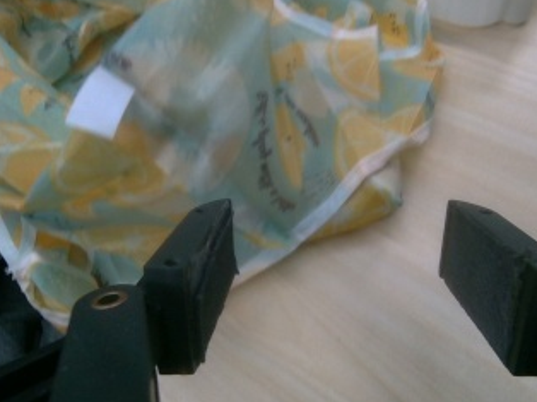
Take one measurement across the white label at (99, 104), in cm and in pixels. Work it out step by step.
True size ~ 2.5 cm
Opposite edges: (88, 130), (113, 76)
Size in pixels = sqrt((113 - 88)**2 + (130 - 76)**2) = 60 px
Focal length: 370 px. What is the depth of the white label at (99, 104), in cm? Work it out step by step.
Depth = focal length * true size / size in pixels = 370 * 2.5 / 60 = 15.4 cm
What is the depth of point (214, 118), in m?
0.158
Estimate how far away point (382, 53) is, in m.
0.204
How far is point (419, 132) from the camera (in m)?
0.171
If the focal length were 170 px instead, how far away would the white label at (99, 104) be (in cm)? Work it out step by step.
Depth = focal length * true size / size in pixels = 170 * 2.5 / 60 = 7.1 cm
